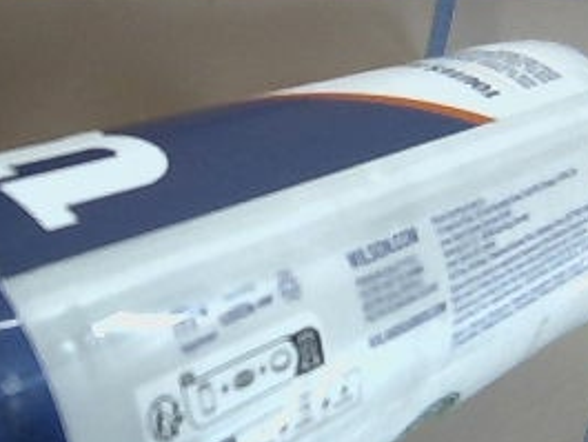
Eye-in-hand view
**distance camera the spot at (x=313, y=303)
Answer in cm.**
15.5 cm

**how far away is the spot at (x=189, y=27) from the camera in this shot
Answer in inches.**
8.5 in

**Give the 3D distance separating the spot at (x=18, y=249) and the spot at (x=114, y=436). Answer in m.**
0.026 m

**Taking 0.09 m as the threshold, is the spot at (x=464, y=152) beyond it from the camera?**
yes

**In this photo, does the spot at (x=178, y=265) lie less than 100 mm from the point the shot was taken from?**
no

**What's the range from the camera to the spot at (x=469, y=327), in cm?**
18.9 cm

